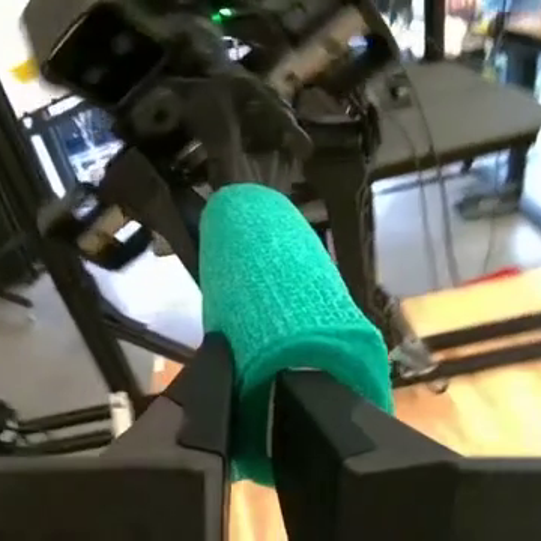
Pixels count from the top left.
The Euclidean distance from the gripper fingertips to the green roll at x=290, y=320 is 2.2 centimeters.
